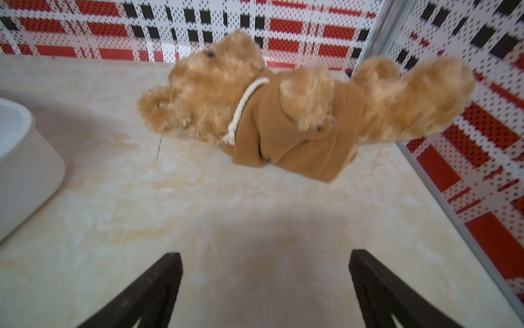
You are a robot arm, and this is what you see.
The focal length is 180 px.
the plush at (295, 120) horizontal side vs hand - right
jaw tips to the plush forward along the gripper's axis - 0.06 metres
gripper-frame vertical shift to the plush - up by 0.06 metres
